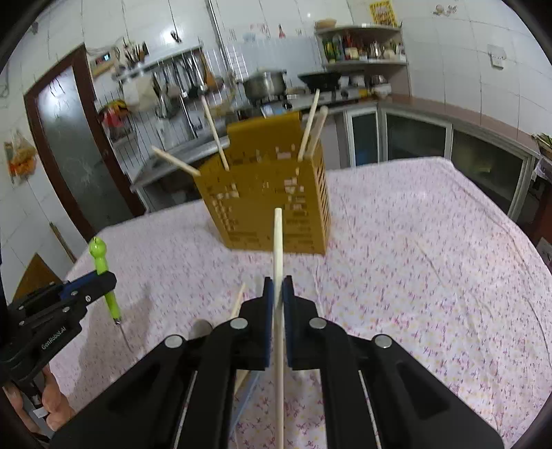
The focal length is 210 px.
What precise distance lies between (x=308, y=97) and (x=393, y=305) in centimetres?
114.1

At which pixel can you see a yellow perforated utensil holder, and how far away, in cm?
(273, 200), 23.3 cm

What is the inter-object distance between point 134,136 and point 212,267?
1357 millimetres

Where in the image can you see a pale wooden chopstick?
(278,242)

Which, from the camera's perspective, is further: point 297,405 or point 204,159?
point 204,159

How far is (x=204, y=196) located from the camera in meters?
0.26

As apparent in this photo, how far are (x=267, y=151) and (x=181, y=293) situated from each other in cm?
22.9

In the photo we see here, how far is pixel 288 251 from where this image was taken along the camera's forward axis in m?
0.28

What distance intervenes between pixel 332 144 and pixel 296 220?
1.14 metres

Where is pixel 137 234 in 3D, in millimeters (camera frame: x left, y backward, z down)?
(331, -431, 18)

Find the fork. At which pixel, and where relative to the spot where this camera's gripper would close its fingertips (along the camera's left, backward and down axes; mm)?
(99, 251), offset (159, -11, -15)

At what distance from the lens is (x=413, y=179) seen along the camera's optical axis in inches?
13.38

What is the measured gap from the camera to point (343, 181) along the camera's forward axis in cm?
38.5

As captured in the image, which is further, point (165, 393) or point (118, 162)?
point (118, 162)

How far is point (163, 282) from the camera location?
0.942 feet

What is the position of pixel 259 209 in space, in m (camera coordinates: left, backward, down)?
(0.020, -0.247, -0.020)

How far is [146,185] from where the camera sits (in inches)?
33.07

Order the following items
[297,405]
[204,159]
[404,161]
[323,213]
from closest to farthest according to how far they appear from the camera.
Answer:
[297,405], [323,213], [404,161], [204,159]

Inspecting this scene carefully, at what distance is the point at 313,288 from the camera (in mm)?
228

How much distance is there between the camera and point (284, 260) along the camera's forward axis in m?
0.27
